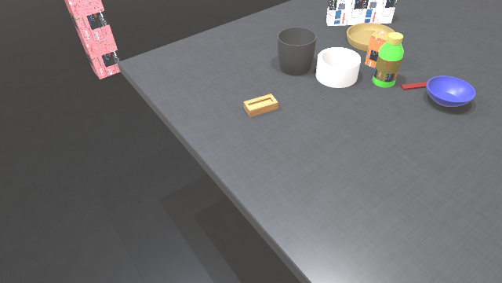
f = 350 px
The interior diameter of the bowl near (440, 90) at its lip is 8.7 centimetres.
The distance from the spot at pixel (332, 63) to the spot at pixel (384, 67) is 13.3 centimetres.
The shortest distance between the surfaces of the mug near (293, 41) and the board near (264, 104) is 10.2 centimetres.
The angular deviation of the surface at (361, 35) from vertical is 90°.
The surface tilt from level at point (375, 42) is 90°.
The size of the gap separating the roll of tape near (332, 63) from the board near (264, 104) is 13.0 centimetres.
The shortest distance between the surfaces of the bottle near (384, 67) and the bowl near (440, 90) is 6.4 centimetres.
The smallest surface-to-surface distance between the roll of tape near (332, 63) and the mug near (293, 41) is 1.1 centimetres.
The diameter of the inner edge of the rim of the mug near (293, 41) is 8.4 centimetres.
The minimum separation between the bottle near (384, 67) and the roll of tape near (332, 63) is 3.4 centimetres.
